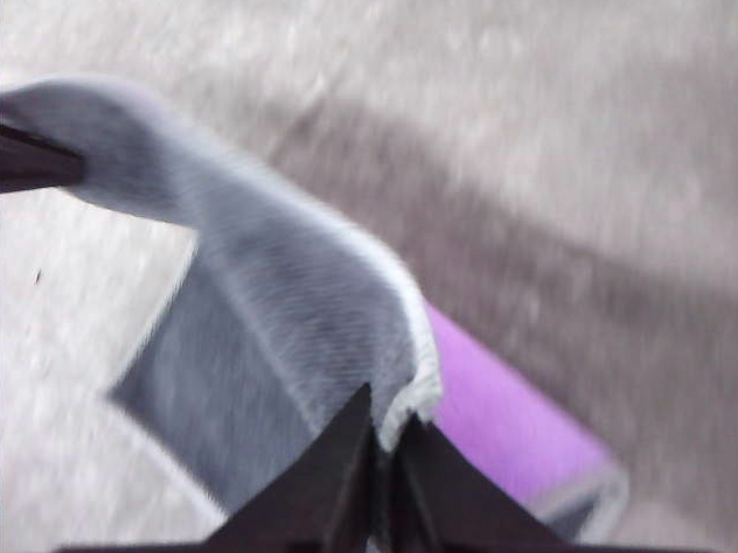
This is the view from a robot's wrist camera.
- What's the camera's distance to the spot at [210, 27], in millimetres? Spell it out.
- three hundred fifty-two millimetres
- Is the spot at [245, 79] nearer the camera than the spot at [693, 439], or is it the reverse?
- the spot at [693, 439]
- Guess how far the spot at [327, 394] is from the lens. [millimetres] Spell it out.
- one hundred sixty millimetres
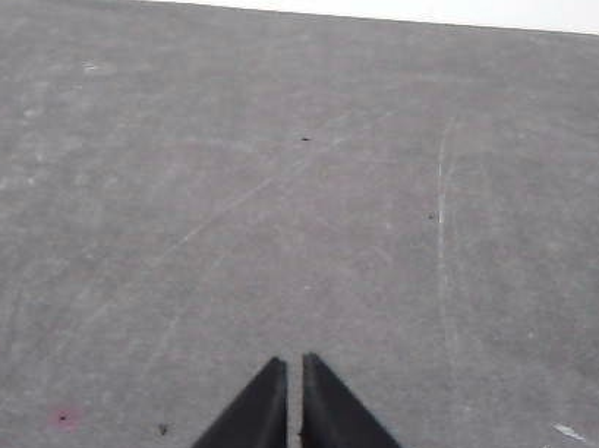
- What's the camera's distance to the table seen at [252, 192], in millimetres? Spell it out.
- three hundred ninety-three millimetres
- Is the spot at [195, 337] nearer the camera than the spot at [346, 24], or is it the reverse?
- the spot at [195, 337]
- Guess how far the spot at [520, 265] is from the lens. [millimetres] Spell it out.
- three hundred fifty-four millimetres
